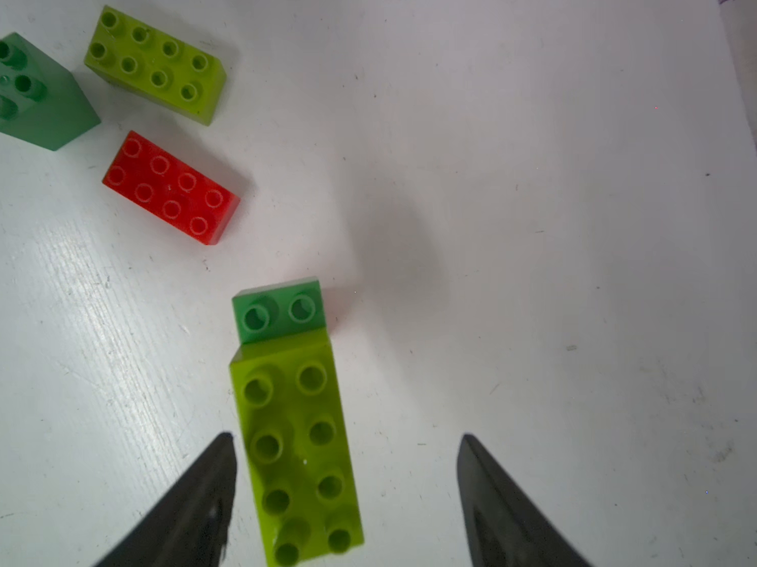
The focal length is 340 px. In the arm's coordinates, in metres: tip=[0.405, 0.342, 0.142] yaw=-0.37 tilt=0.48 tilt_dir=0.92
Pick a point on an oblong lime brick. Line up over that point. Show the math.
Oblong lime brick: pixel (296, 447)
Spot straight below the gripper: (336, 436)
Error right in the image: about -0.012 m
Error up in the image: about -0.002 m
Image right, in the arm's axes = (cos(yaw), sin(yaw)) = (cos(-0.37), sin(-0.37)) = (0.932, -0.362)
Image up, in the arm's axes = (-sin(yaw), cos(yaw)) = (0.362, 0.932)
Move = error right * image right + error up * image up = -0.012 * (0.932, -0.362) + (-0.002) * (0.362, 0.932) = (-0.012, 0.002) m
Target = tip + move = (0.405, 0.342) + (-0.012, 0.002) = (0.393, 0.344) m
Length of the move = sqrt((-0.012)^2 + 0.002^2) = 0.012 m
Lined up to begin with (within 0.02 m)? 0.012 < 0.02, so yes
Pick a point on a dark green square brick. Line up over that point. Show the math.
Dark green square brick: pixel (24, 91)
Spot straight below the gripper: (336, 436)
Error right in the image: about -0.140 m
Error up in the image: about 0.124 m
Image right, in the arm's axes = (cos(yaw), sin(yaw)) = (cos(-0.37), sin(-0.37)) = (0.932, -0.362)
Image up, in the arm's axes = (-sin(yaw), cos(yaw)) = (0.362, 0.932)
Move = error right * image right + error up * image up = -0.140 * (0.932, -0.362) + 0.124 * (0.362, 0.932) = (-0.086, 0.166) m
Target = tip + move = (0.405, 0.342) + (-0.086, 0.166) = (0.319, 0.508) m
Length of the move = sqrt((-0.086)^2 + 0.166^2) = 0.187 m
Lined up to begin with (within 0.02 m)? 0.187 >= 0.02, so no
